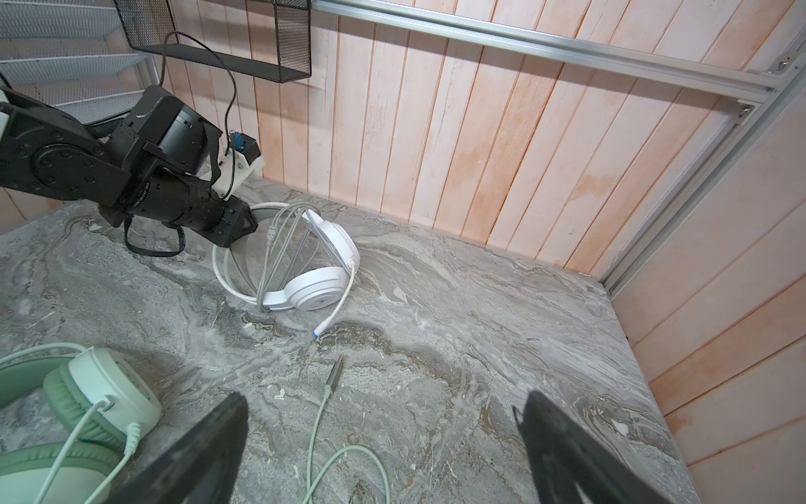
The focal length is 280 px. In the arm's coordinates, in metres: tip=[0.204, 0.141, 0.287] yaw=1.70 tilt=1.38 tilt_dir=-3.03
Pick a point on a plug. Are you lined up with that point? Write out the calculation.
Plug: at (334, 375)
Spot straight below the gripper: below the image
Error right in the image ≈ -0.034 m
Error up in the image ≈ 0.158 m
Image right, in the arm's axes = (cos(yaw), sin(yaw)) = (cos(1.70), sin(1.70)) = (-0.129, 0.992)
Image up, in the arm's axes = (-sin(yaw), cos(yaw)) = (-0.992, -0.129)
Move = error right × image right + error up × image up = -0.034 × (-0.129, 0.992) + 0.158 × (-0.992, -0.129) = (-0.152, -0.054) m
Goal = tip + move = (0.204, 0.141) + (-0.152, -0.054) = (0.052, 0.087) m
Length of the move = √((-0.152)² + (-0.054)²) = 0.161 m
Lined up (within 0.02 m)? 0.161 ≥ 0.02, so no
